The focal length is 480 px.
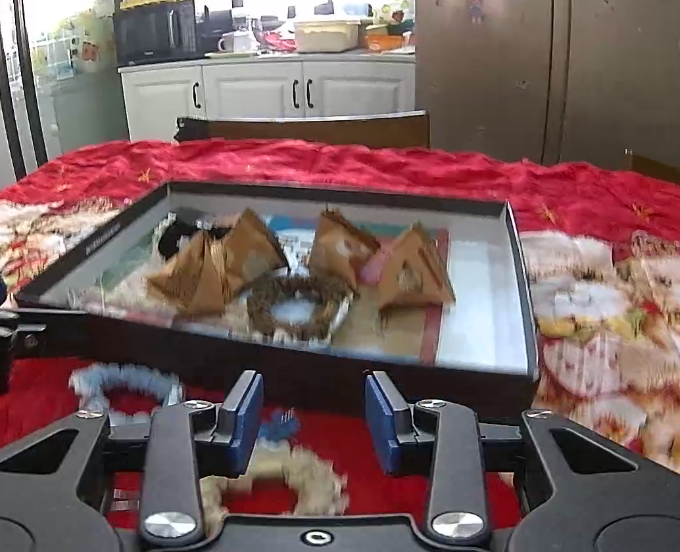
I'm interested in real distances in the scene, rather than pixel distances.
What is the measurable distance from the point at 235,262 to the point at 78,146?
206.4 centimetres

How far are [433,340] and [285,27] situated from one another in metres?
2.023

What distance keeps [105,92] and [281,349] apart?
2.300 m

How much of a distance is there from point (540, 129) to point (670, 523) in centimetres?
142.2

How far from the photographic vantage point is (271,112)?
1.857 m

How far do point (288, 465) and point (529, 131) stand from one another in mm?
1332

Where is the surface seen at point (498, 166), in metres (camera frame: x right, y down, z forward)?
(0.199, -0.135, 0.580)

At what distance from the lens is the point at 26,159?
1.691 meters

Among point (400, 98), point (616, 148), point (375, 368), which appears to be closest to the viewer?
point (375, 368)

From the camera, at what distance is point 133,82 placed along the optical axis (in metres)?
1.952

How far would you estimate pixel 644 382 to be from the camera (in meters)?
0.249

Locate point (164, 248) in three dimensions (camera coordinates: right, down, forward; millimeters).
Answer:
(-133, -20, 355)

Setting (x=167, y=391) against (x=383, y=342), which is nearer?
(x=167, y=391)

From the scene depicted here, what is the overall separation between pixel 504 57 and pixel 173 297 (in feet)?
4.099

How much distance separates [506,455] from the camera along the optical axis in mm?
84

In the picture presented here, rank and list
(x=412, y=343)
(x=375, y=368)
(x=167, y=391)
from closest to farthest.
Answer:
(x=375, y=368), (x=167, y=391), (x=412, y=343)

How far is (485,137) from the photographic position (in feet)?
4.425

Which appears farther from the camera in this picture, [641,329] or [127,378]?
[641,329]

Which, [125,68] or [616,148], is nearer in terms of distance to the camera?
[616,148]

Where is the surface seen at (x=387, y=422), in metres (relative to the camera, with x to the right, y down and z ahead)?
(0.010, 0.031, 0.100)

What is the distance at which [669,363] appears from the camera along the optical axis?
0.261 meters

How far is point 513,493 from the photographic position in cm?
19.3

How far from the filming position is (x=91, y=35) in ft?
6.147
